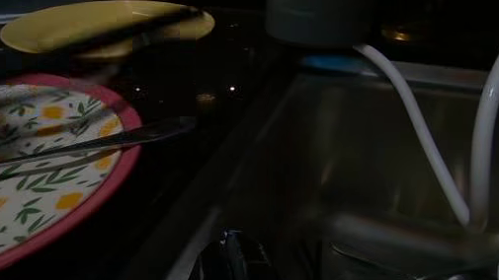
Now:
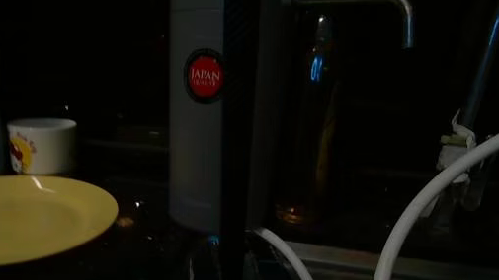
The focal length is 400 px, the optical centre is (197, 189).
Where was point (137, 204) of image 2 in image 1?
[232, 26]
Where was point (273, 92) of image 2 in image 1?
out of view
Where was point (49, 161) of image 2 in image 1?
out of view
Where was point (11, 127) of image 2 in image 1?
out of view
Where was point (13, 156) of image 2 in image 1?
out of view
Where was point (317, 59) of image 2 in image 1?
out of view
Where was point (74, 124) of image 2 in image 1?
out of view
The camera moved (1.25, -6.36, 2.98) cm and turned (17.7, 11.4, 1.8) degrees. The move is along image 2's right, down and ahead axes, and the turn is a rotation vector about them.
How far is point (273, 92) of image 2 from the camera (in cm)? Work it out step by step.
Match in image 1: out of view, so can't triangulate
Depth ≈ 39.3 cm
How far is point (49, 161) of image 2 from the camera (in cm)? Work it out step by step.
Match in image 1: out of view, so can't triangulate
Depth ≈ 55.3 cm
